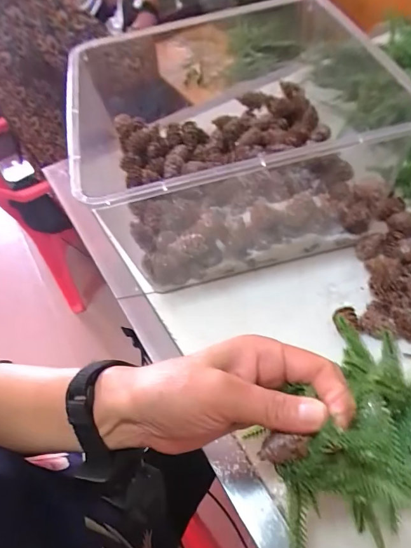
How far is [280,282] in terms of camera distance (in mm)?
411

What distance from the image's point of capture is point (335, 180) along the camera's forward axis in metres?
0.46

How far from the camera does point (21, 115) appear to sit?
0.99 meters

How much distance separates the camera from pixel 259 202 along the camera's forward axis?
436 millimetres

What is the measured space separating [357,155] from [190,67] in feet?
2.72

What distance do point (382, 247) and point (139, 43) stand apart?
79.0 centimetres

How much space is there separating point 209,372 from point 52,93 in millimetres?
928

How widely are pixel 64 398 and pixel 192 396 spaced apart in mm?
105

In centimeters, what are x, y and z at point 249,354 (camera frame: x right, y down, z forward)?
(2.6, 4.6, 20.8)

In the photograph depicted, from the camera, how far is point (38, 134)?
101.1cm

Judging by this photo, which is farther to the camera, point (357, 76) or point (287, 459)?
point (357, 76)

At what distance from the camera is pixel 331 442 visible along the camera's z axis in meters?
0.17

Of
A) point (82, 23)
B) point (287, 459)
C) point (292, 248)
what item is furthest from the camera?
point (82, 23)

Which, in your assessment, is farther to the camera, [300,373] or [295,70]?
[295,70]

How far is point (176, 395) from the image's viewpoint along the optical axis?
0.634 feet

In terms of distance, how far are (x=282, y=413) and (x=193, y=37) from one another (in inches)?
57.34

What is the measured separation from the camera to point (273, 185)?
43.7cm

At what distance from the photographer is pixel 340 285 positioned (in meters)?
0.39

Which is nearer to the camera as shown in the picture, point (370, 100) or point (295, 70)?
point (370, 100)

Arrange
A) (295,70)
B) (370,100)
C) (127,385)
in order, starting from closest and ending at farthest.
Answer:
(127,385)
(370,100)
(295,70)

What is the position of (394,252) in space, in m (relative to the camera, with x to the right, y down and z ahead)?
(0.192, -0.020, 0.379)

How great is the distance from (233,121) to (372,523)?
1.589ft

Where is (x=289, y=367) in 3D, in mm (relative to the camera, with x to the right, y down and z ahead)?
(49, 54, 209)
